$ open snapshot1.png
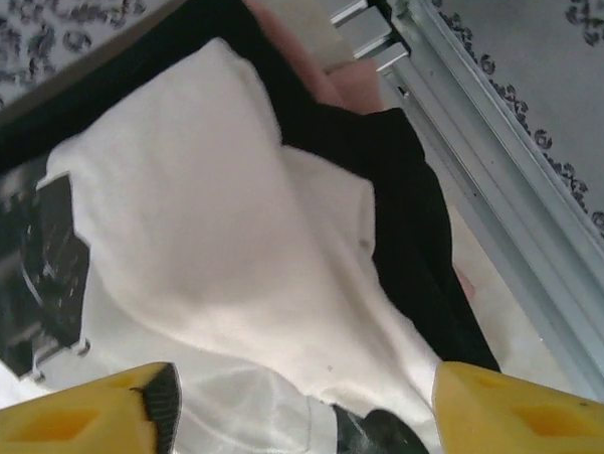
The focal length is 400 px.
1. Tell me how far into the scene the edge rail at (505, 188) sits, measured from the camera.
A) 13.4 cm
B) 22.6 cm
B
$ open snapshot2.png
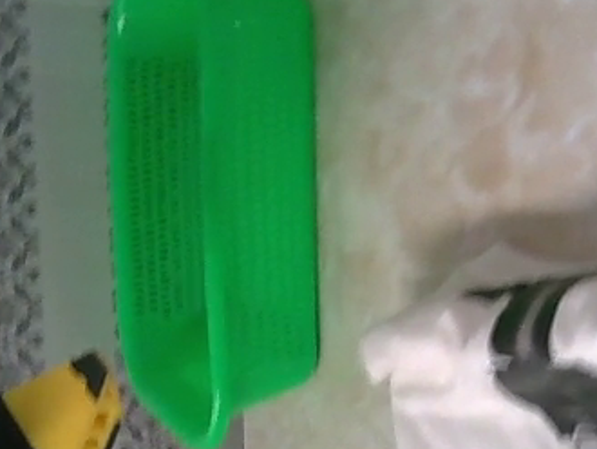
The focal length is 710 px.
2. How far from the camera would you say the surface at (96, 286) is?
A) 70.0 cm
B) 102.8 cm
A
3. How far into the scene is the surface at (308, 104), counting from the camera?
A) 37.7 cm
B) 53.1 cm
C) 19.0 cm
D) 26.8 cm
B
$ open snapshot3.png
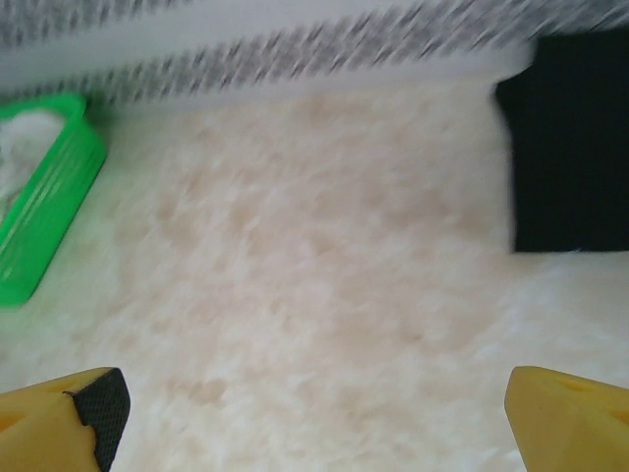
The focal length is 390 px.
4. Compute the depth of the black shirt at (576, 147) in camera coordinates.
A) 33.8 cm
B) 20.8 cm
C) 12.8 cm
A
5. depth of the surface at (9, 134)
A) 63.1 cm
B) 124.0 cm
A
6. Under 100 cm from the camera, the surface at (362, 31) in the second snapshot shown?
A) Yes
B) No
A
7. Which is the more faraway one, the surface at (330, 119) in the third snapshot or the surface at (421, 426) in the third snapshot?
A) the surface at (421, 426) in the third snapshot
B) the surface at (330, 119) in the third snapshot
B
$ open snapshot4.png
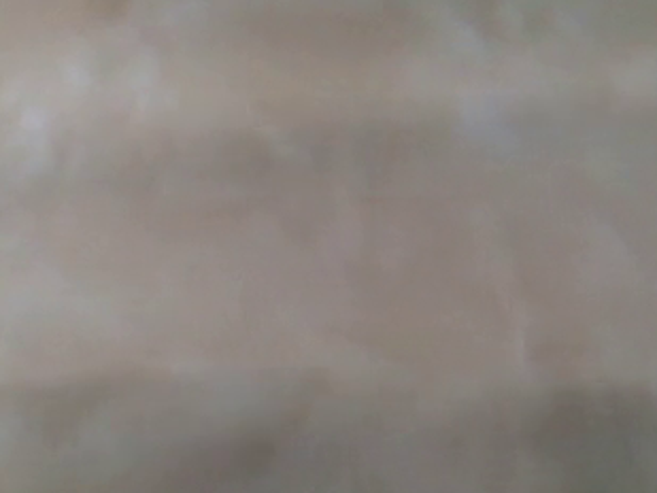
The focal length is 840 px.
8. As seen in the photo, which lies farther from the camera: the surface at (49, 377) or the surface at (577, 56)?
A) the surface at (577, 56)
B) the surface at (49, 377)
A
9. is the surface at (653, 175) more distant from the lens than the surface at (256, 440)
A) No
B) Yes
B
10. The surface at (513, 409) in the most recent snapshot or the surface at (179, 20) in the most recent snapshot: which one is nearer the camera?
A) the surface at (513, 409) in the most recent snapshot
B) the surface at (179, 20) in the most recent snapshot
A
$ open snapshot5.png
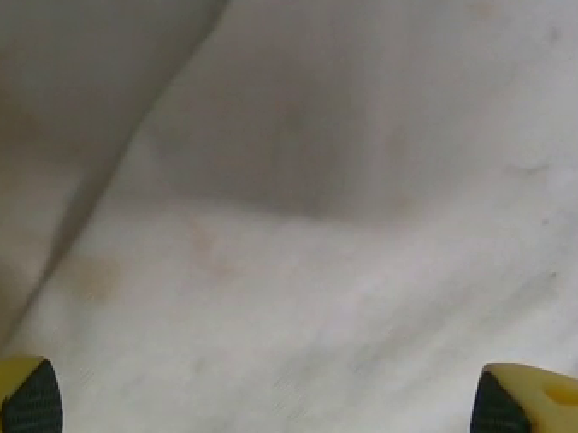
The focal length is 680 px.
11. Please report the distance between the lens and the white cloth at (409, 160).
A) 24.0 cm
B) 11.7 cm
B
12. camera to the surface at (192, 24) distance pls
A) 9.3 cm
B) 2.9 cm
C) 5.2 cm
A
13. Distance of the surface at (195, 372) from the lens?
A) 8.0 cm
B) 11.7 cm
B
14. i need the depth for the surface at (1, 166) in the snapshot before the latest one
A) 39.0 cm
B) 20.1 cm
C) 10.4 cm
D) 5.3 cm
B
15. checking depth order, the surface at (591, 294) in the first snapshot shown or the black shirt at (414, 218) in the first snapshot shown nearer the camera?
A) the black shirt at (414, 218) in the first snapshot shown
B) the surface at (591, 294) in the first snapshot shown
A
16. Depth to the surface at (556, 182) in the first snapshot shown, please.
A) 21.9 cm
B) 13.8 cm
A
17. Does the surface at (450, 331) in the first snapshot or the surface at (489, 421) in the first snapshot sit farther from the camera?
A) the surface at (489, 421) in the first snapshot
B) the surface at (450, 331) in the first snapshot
B
